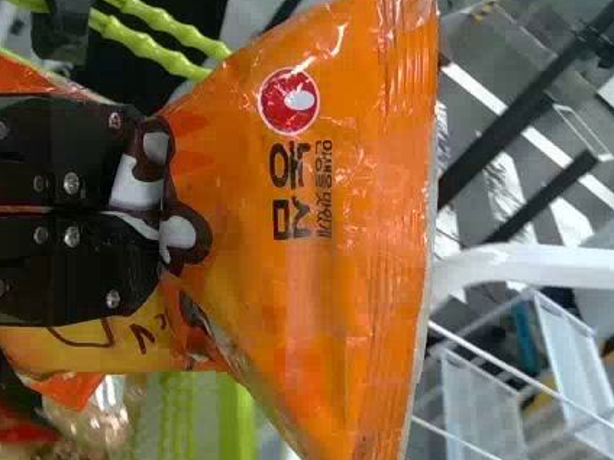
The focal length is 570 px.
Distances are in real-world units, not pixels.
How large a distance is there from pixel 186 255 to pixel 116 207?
0.02 meters

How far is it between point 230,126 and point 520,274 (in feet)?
0.62

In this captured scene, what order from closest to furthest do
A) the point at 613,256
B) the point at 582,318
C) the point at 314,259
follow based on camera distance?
the point at 314,259 → the point at 613,256 → the point at 582,318

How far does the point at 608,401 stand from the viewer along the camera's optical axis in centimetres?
158.4

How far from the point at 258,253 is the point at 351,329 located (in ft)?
0.10

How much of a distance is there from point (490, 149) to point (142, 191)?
186.2 cm

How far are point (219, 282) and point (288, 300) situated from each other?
1.8 cm

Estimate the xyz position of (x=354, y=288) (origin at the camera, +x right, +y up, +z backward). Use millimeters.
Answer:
(12, -14, -142)

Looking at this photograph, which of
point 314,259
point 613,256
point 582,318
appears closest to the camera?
point 314,259

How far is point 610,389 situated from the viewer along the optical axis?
1777 mm

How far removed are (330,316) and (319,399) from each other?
0.02 metres

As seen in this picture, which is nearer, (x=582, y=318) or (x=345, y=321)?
(x=345, y=321)

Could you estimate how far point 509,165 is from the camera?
401.4cm

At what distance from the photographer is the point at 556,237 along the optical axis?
142.69 inches

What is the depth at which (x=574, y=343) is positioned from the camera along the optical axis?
1711mm

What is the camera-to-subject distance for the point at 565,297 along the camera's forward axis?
224.3 cm

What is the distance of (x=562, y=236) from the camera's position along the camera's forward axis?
370.8 cm

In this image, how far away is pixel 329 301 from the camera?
141 mm

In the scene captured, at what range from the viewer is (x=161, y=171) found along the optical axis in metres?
0.15

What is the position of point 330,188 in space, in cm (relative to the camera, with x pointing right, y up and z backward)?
(0.6, 1.0, -13.8)

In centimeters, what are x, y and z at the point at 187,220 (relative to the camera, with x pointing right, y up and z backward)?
(-3.0, 0.2, -14.7)
